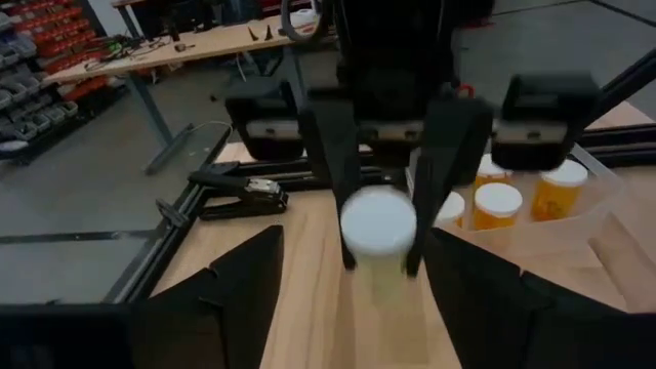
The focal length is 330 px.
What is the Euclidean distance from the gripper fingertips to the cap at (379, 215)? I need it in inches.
0.5 inches

